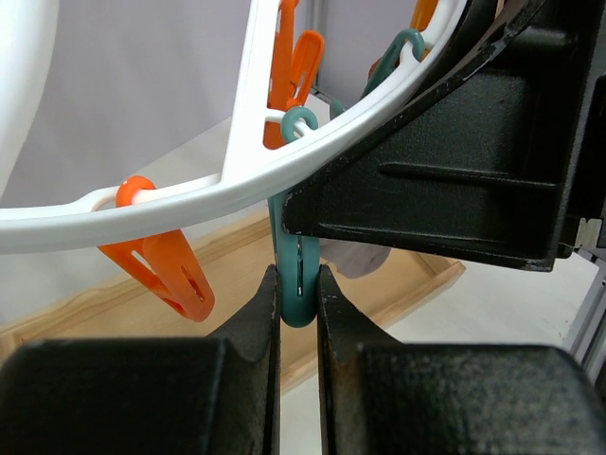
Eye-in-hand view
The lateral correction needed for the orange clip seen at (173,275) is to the left.
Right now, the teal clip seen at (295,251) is 1 inch from the gripper tips.
